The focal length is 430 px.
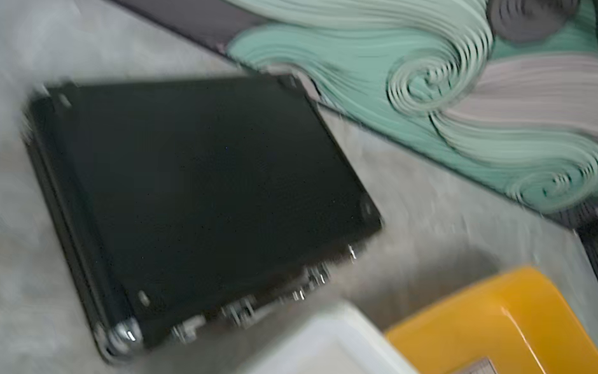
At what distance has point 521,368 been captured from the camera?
54.4 centimetres

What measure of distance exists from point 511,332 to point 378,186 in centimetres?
23.3

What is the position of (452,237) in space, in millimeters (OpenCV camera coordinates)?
(206, 66, 617)

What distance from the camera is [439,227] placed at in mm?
613

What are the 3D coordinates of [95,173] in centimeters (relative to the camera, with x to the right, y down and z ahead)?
(-14.9, -0.9, 29.6)

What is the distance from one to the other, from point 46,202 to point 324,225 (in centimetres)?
23.6

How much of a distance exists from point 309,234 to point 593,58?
0.50 metres

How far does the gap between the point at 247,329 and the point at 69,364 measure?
0.472 feet

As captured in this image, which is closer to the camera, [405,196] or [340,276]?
[340,276]

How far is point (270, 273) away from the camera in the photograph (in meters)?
0.34

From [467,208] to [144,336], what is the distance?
545 mm

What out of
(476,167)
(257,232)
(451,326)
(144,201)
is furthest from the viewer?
(476,167)

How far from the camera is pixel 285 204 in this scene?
0.39 meters

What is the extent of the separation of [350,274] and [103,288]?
0.28 m

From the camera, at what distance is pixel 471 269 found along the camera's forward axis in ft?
1.98

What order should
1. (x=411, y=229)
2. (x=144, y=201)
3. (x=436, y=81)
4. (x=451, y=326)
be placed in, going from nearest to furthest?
(x=144, y=201), (x=451, y=326), (x=411, y=229), (x=436, y=81)

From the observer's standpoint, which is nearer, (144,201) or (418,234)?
(144,201)

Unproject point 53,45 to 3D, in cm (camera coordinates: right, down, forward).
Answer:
(-24.5, -13.1, 40.0)

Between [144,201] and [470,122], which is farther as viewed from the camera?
[470,122]

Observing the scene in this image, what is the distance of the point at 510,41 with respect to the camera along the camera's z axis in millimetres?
613

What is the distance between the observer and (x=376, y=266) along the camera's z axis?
503 mm

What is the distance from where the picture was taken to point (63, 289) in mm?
298

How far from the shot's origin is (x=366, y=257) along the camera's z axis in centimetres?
50.0
